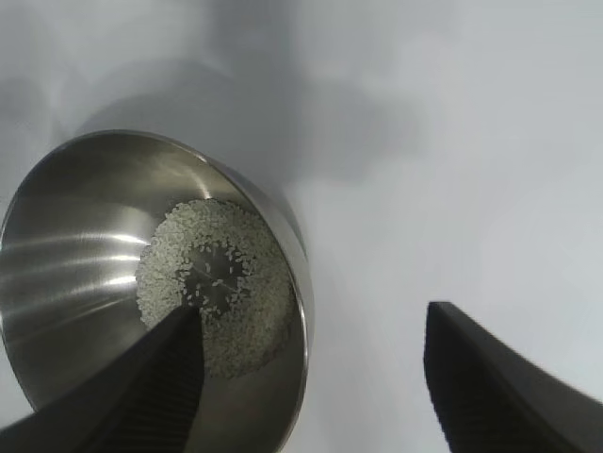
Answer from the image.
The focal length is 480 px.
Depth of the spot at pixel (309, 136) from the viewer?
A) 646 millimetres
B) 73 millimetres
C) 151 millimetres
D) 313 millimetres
D
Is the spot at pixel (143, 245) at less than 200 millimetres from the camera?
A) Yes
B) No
B
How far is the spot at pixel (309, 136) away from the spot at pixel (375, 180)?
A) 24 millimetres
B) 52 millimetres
B
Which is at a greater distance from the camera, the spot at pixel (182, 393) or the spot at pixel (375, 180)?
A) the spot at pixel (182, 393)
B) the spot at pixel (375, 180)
B
